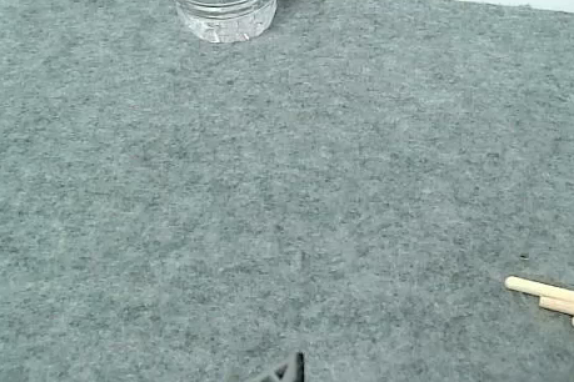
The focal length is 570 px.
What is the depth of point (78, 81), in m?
0.29
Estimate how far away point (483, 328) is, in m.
0.20
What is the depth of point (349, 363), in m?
0.20
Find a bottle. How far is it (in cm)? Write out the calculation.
Position in the image: (225, 6)
Edges: (176, 7), (275, 7)
Size in pixels = 275 - 176 = 99 px
Physical size ≈ 5.2 cm
Distance = focal length × physical size / size in pixels = 570 × 5.2 / 99 = 29.9 cm
